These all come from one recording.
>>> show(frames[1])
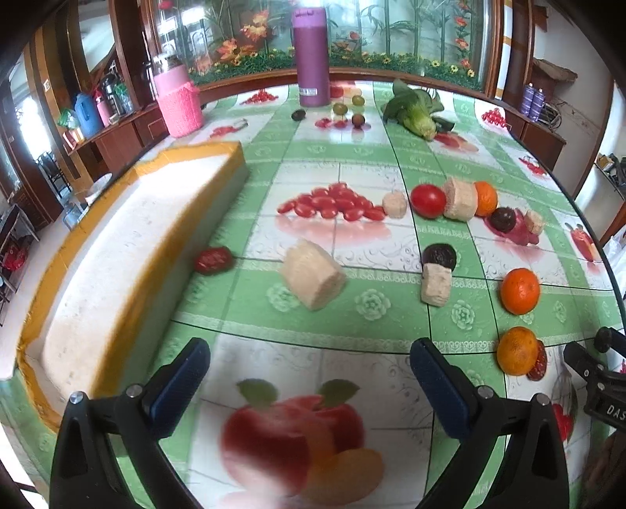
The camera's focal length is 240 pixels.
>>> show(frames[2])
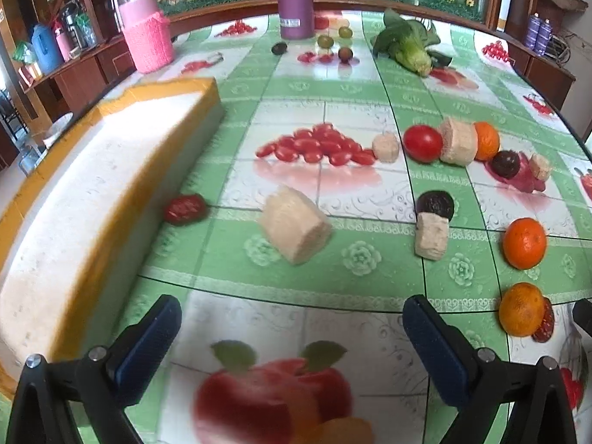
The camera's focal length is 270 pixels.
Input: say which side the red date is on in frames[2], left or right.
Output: left
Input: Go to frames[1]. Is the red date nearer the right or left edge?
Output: left
